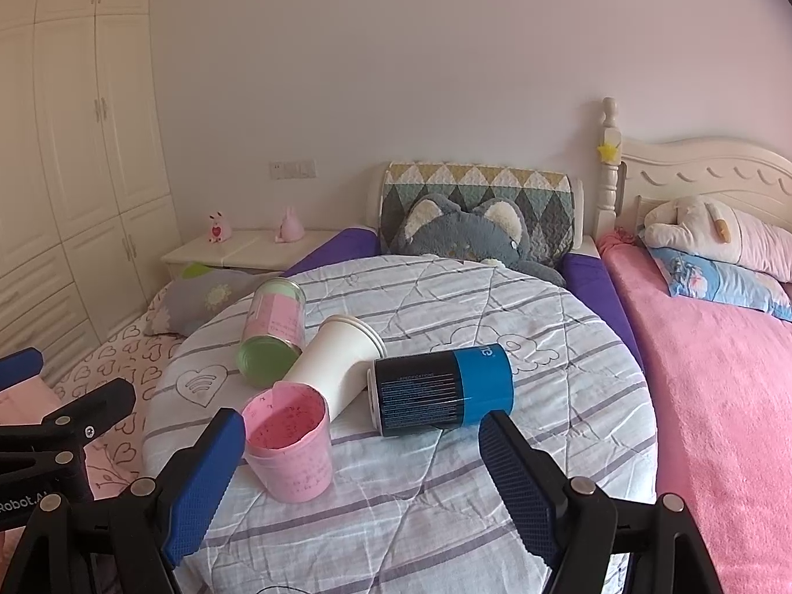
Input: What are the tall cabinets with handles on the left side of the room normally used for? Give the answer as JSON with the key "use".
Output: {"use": "storing clothes and other belongings"}
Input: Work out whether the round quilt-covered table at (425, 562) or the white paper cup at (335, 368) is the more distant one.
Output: white paper cup
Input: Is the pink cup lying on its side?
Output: No, it's upright.
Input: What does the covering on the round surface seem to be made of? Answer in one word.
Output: Fabric
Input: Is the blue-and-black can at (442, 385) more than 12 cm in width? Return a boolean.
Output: false
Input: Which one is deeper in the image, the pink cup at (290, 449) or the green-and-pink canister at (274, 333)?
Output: green-and-pink canister
